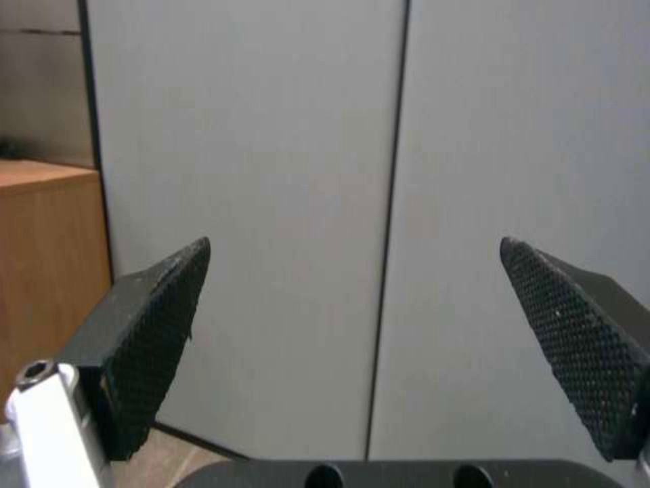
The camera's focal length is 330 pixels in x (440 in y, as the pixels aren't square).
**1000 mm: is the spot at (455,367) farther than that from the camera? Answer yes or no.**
No

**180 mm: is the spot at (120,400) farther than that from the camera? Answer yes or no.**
No

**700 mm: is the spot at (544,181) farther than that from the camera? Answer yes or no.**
No

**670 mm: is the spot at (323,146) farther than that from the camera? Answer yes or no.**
No

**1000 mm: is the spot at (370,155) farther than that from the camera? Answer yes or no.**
No

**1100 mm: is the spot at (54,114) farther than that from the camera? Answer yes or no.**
No

